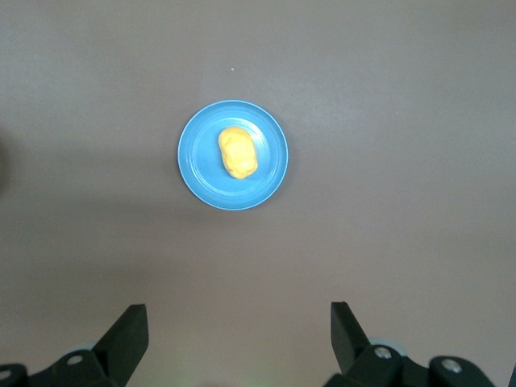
Is the plate more than 0.4 m wide, edge to edge? Format: JSON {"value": false}
What's the camera depth reading for the plate? Report lengths in metres. Format: JSON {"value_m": 0.578}
